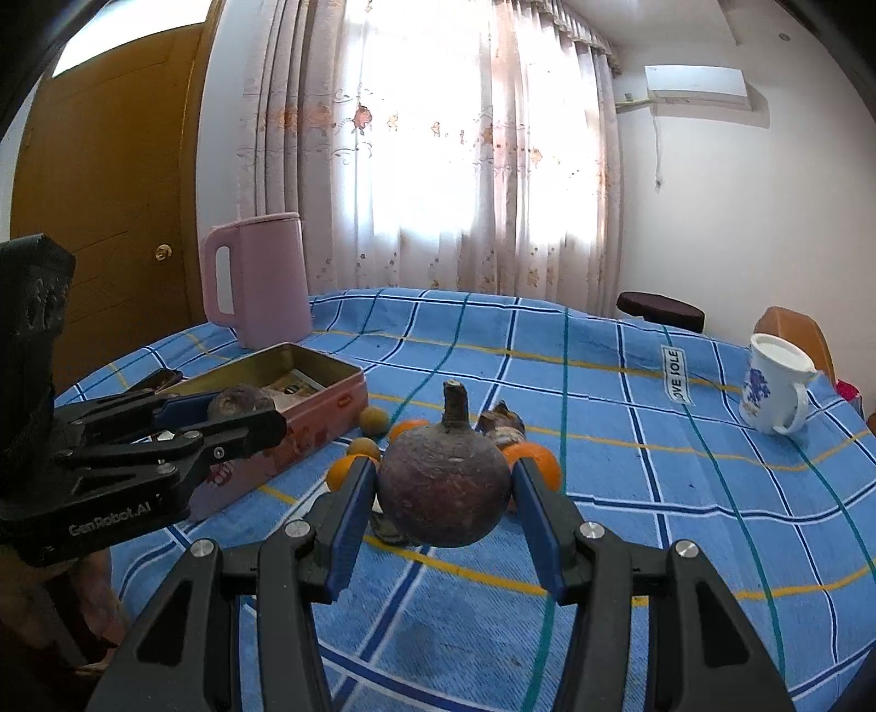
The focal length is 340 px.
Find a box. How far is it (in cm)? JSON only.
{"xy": [327, 414], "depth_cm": 26.7}
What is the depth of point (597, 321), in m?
0.421
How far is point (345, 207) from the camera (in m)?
1.058
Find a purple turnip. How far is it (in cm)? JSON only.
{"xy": [442, 478], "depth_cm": 10.2}
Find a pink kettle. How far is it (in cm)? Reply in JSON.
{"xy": [266, 251], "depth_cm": 44.0}
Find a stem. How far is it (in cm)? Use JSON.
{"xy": [454, 416], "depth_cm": 11.9}
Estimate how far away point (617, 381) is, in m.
0.372
